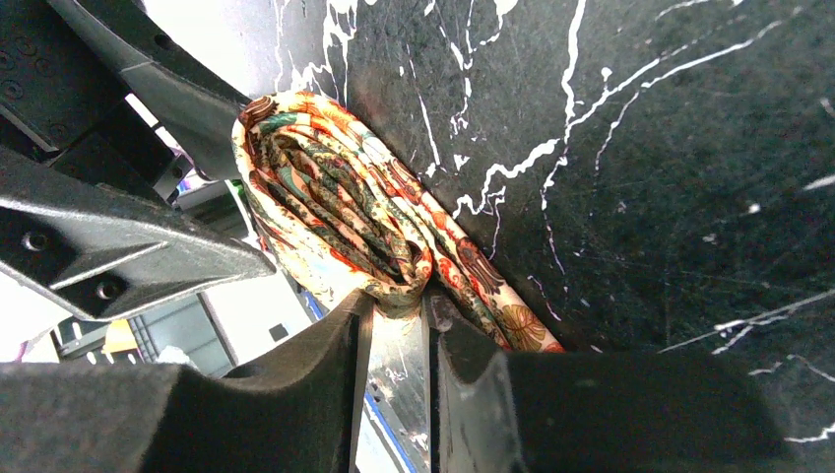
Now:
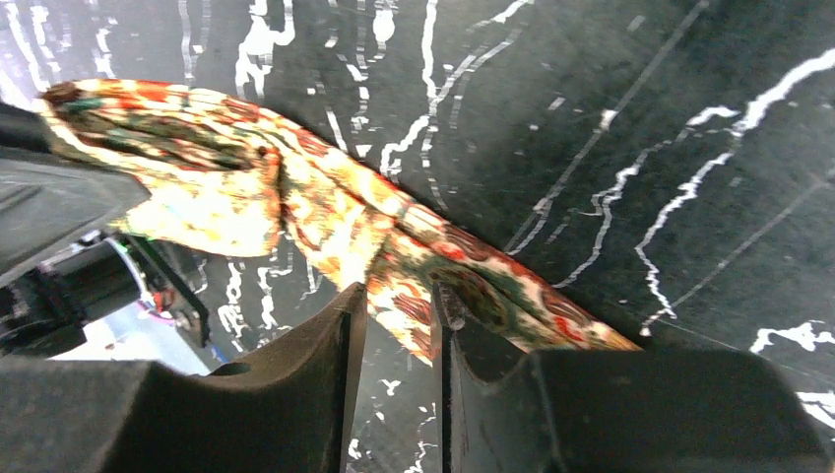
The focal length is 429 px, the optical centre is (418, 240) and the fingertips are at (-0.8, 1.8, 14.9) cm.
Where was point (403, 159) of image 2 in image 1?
[510, 188]
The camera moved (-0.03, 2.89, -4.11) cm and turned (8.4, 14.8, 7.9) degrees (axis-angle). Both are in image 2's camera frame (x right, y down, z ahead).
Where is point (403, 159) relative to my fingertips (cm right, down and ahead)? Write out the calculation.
Match in image 1: (510, 188)
Lens distortion: small
Corrected for the turn = (510, 188) rotated by (-8.4, -14.8, -7.9) degrees = (394, 247)
Parallax in y = 247 - 159 = 88 px
Pixels from centre = 247 - 240 = 7 px
Depth = (focal length × move down - pixels from centre × move ahead) / parallax = (429 × 2.89 - 7 × (-4.11)) / 88 = (1239.81 - (-28.77)) / 88 = 1268.58 / 88 = 14.4 cm
Right of the camera = (x - centre x) × depth / focal length = (403 - 418) × 14.4 / 429 = -0.5 cm
Down from the camera = (y - centre y) × depth / focal length = (159 - 240) × 14.4 / 429 = -2.7 cm
From the fingertips = (right, down, depth) - fingertips = (-0.5, -2.7, 14.4) - (-0.8, 1.8, 14.9) = (0.3, -4.5, -0.5) cm
Is that point where the fingertips would close? no
